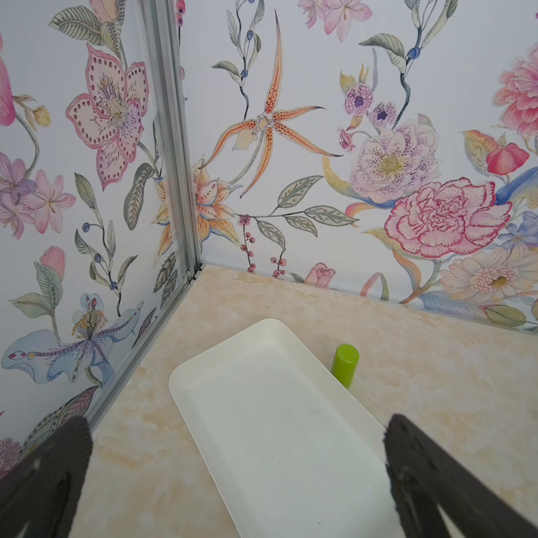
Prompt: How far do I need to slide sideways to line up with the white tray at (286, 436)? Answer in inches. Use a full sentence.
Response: The sideways correction needed to align the end effector with the white tray at (286, 436) is 2.3 inches right.

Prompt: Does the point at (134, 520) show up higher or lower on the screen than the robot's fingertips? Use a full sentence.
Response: In the shot, the point at (134, 520) appears lower than the robot's fingertips.

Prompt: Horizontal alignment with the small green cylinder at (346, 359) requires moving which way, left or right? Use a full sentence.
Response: In this image, the small green cylinder at (346, 359) sits on the gripper's right.

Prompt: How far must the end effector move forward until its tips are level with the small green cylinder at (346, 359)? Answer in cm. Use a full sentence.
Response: The axial distance from the jaws to the small green cylinder at (346, 359) is 23.4 centimetres.

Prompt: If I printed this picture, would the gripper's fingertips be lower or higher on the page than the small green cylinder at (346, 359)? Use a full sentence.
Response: In the picture, the gripper's fingertips appear lower than the small green cylinder at (346, 359).

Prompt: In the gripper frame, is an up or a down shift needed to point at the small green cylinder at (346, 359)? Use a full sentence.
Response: In the gripper's frame, pointing straight at the small green cylinder at (346, 359) requires the gripper to move down.

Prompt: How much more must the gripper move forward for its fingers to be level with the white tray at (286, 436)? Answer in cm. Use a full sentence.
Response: Looking down the gripper's axis, the fingertips are behind the white tray at (286, 436) by 18.1 centimetres.

